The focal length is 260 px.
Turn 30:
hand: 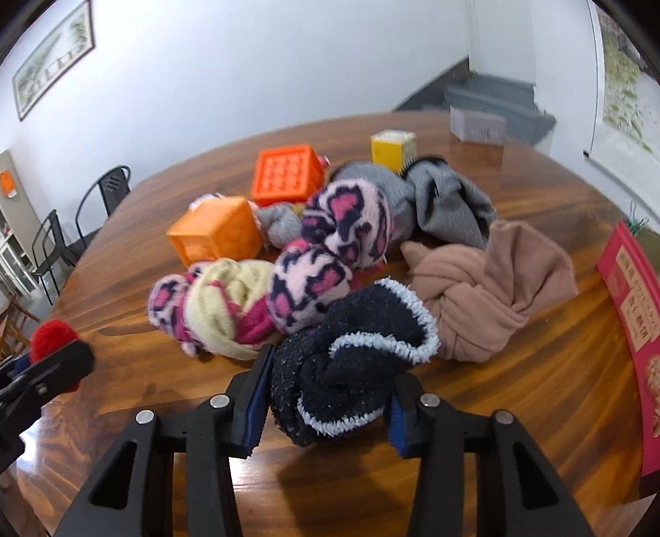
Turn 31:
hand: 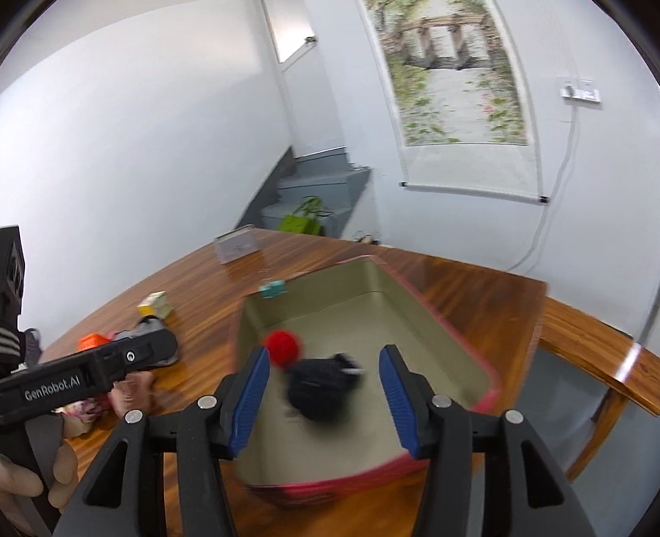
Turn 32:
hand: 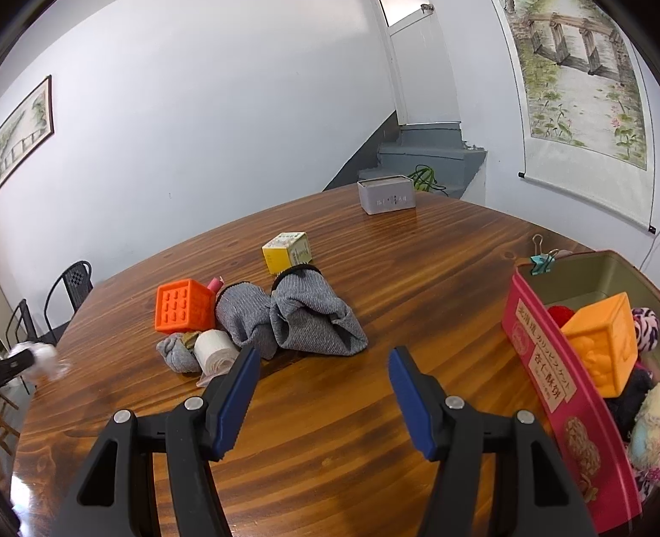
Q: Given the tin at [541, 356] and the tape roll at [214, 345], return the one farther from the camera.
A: tape roll
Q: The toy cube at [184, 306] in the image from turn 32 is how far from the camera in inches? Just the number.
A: 9.4
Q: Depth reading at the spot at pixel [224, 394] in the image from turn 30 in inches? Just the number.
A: 3.0
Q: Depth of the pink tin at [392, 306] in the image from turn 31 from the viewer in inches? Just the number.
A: 12.3
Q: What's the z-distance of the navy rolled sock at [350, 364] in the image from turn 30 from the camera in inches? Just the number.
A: 3.0
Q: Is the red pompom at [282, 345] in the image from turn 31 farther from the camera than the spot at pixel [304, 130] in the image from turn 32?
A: No.
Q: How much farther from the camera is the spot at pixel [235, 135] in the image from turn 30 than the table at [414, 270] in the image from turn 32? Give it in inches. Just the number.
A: 49.8
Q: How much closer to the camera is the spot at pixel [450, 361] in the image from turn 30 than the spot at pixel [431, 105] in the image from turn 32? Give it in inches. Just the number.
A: 54.4
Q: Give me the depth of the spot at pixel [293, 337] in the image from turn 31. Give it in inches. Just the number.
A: 10.1
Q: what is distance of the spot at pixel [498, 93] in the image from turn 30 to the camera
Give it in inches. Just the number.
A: 48.7
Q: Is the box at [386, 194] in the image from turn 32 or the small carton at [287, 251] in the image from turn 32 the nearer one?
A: small carton
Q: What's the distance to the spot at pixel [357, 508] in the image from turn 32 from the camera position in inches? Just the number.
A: 4.0
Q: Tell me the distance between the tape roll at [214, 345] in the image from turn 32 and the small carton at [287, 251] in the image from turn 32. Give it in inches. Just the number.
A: 6.7
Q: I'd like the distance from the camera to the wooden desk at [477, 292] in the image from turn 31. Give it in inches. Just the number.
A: 11.8
